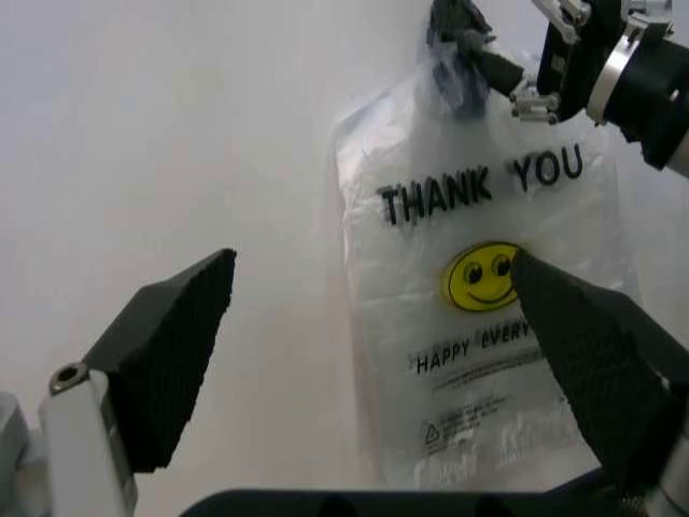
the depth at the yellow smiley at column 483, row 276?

41.7 centimeters

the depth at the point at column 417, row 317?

40.5 centimeters

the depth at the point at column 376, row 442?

40.5 centimeters

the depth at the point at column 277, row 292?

41.6 centimeters

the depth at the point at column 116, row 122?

35.1 centimeters

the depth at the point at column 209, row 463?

42.8 centimeters

